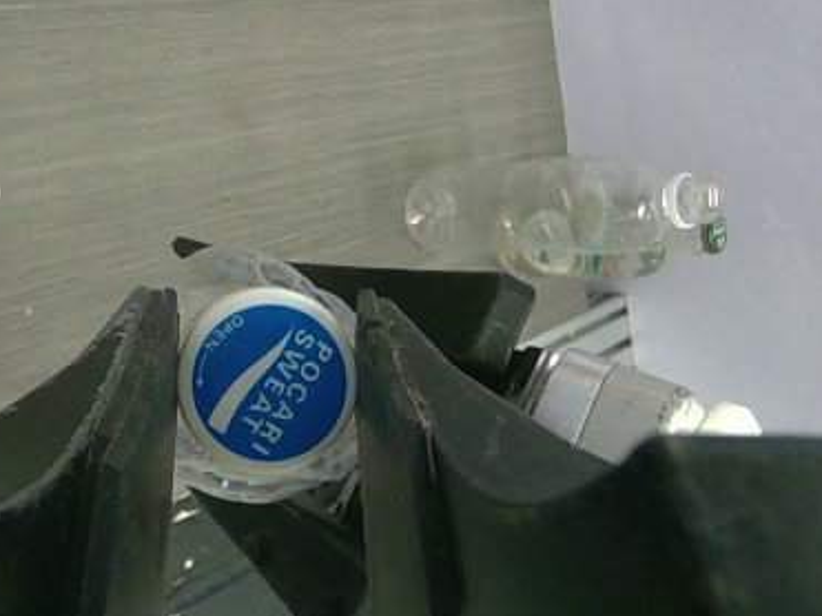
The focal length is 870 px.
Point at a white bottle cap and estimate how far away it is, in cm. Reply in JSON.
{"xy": [266, 355], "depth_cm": 13.3}
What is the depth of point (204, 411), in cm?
13.1
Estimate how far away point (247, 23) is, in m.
0.539
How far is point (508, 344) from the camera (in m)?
0.207
